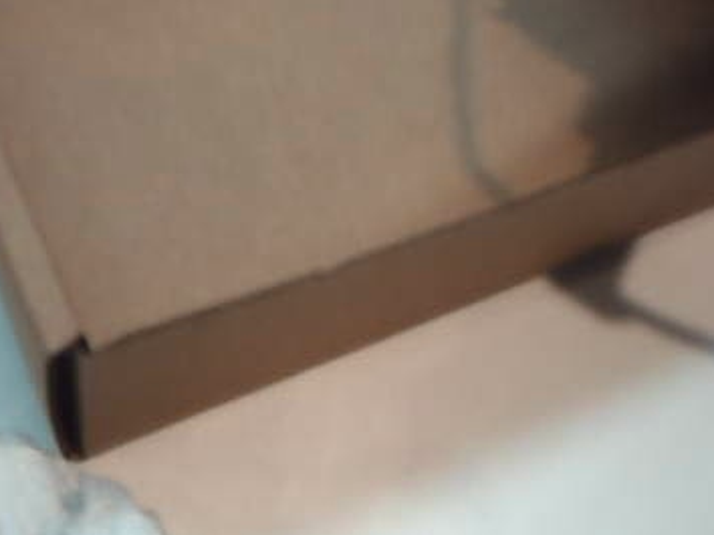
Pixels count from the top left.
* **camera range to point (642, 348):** 20.9 centimetres
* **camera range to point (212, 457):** 17.3 centimetres
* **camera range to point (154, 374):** 13.5 centimetres
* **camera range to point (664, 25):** 24.7 centimetres
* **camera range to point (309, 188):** 19.9 centimetres
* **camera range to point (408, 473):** 18.2 centimetres
